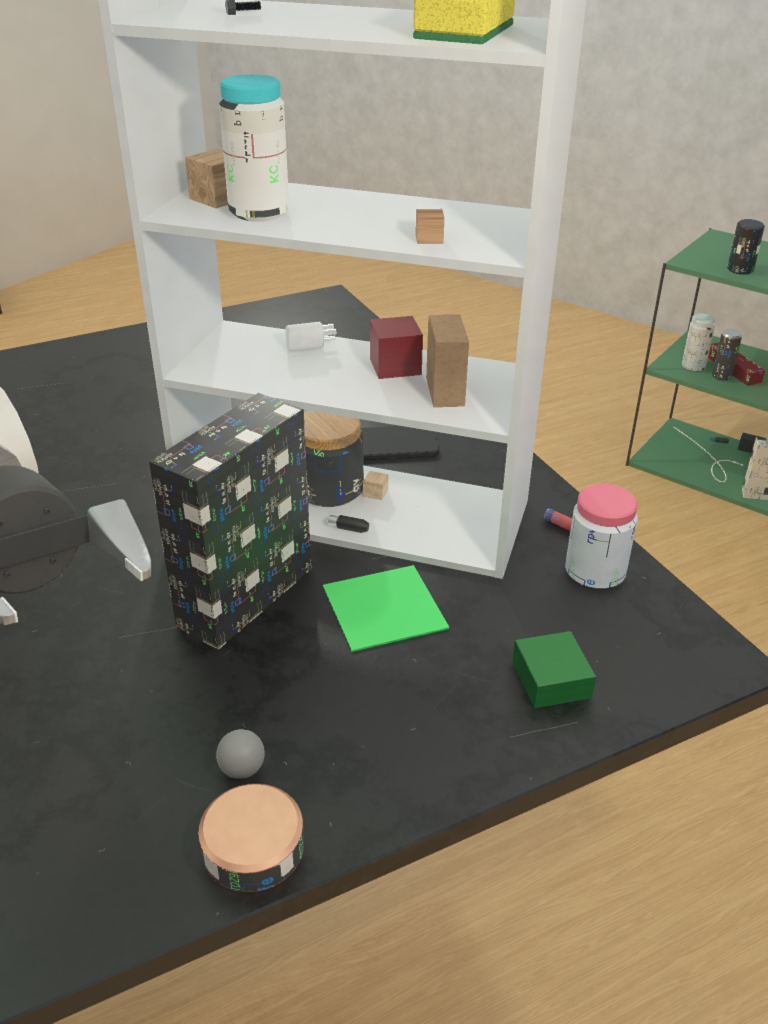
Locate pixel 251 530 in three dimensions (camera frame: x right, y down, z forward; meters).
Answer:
(-0.134, 0.019, 0.979)

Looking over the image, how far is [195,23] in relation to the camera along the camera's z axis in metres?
0.870

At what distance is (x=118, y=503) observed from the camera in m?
0.718

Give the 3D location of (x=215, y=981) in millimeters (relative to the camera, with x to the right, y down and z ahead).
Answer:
(-280, 780, 1608)

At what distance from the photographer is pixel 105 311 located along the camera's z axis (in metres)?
3.692

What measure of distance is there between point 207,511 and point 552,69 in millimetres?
483

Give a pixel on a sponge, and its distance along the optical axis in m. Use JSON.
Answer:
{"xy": [462, 19], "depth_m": 0.798}

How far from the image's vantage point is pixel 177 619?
3.347ft

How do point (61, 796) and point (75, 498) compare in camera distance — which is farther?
point (75, 498)

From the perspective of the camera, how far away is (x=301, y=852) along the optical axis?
31.51 inches

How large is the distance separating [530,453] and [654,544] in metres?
1.521

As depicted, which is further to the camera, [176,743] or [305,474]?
[305,474]

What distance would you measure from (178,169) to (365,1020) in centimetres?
131.0

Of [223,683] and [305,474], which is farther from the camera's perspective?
[305,474]

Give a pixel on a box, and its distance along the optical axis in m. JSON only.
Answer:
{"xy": [447, 360], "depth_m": 1.000}

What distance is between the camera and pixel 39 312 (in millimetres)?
3681

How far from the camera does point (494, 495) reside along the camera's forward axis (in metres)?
1.213

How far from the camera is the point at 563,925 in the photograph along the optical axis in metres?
1.692

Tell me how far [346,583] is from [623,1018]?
0.979m
